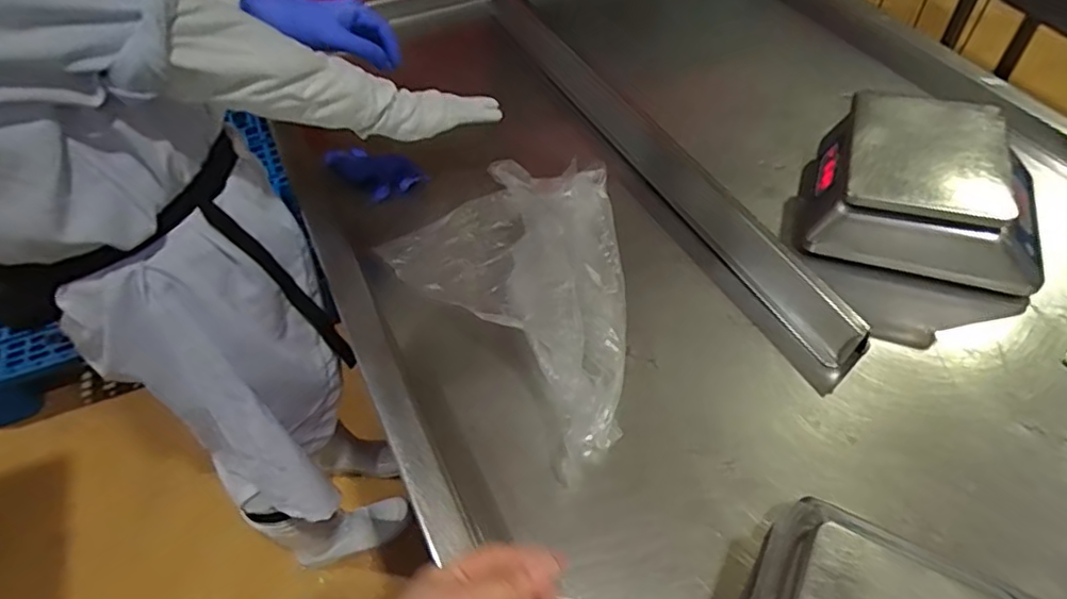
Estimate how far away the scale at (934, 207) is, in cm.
83.6
